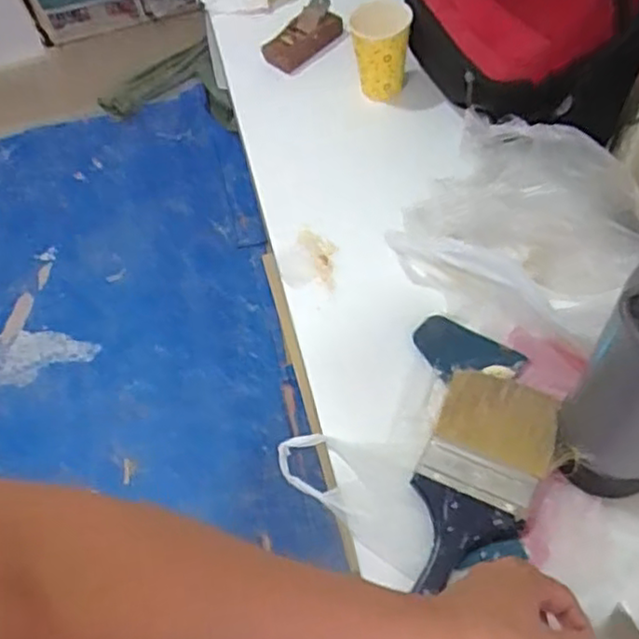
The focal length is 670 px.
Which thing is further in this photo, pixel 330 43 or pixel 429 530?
pixel 330 43

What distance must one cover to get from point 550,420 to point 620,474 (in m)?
0.070

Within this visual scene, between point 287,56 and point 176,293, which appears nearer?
point 287,56

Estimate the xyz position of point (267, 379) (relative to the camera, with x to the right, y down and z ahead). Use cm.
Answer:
(-11.6, 13.6, 149.2)

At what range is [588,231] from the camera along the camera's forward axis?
0.601 metres

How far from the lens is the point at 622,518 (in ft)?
1.751

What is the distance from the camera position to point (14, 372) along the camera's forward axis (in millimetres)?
1556

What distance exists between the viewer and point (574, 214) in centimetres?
59.7

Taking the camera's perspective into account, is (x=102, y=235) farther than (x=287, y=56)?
Yes

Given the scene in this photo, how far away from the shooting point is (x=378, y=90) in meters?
0.823

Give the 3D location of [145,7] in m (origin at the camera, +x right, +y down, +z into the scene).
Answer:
(-0.519, -0.927, 2.079)

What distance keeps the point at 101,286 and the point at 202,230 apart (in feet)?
0.957

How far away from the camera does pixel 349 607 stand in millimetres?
366

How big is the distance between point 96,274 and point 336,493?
4.230 ft

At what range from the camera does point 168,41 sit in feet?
6.755

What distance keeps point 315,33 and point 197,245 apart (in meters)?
0.933

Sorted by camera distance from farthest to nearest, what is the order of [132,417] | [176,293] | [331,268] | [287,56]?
[176,293], [132,417], [287,56], [331,268]

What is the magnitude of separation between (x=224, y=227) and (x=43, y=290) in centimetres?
48.6

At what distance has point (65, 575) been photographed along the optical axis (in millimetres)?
309

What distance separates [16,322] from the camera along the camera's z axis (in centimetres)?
160.6

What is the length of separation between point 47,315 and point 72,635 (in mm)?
1485

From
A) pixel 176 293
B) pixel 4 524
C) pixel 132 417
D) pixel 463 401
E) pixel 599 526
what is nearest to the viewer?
pixel 4 524

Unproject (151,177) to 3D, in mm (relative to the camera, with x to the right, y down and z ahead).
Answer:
(-454, -381, 1843)
